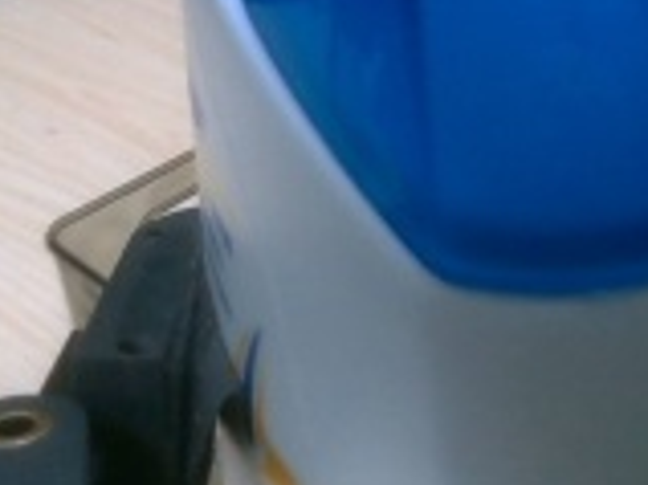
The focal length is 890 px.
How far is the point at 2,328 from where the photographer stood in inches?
13.58

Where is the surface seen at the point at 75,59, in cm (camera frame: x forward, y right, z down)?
(52.1, -14.9, -11.0)

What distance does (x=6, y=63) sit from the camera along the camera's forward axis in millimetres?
518

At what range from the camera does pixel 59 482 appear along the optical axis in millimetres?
62

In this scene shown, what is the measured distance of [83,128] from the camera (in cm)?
46.0

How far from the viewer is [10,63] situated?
0.518 metres

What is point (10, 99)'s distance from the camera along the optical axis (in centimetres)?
48.4

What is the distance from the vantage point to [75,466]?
6.4 cm

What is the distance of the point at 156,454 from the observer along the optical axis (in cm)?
7.2

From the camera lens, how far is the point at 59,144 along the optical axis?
17.66 inches
